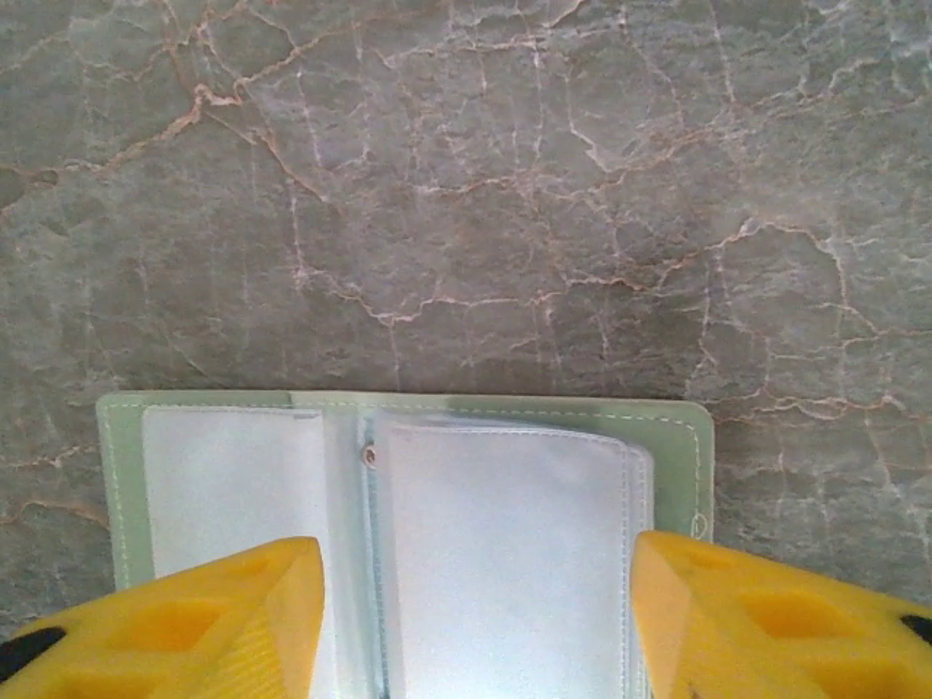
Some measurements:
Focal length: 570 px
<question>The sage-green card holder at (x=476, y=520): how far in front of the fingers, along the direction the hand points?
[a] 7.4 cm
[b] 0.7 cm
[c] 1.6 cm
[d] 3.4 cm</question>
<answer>[d] 3.4 cm</answer>
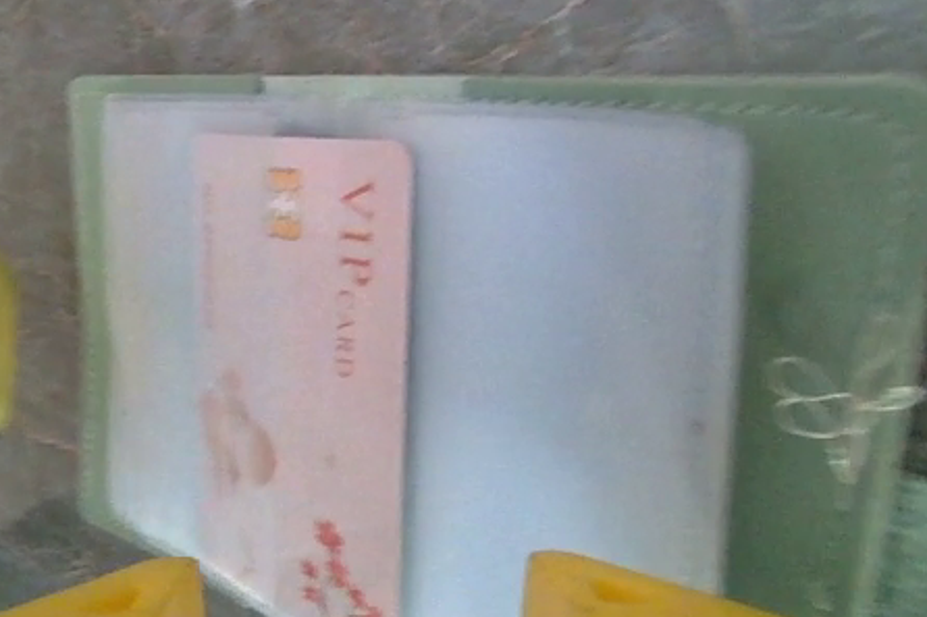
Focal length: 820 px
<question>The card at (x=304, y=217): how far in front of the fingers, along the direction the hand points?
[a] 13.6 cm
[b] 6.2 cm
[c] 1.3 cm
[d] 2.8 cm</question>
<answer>[b] 6.2 cm</answer>
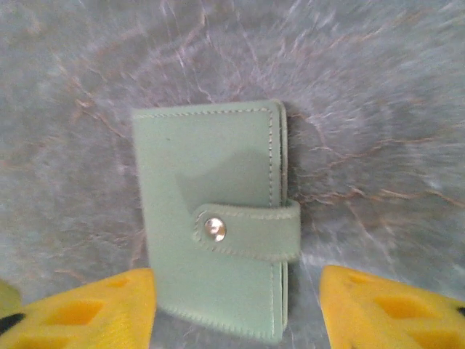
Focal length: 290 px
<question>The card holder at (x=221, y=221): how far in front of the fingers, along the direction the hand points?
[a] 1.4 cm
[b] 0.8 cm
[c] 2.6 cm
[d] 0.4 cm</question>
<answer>[c] 2.6 cm</answer>
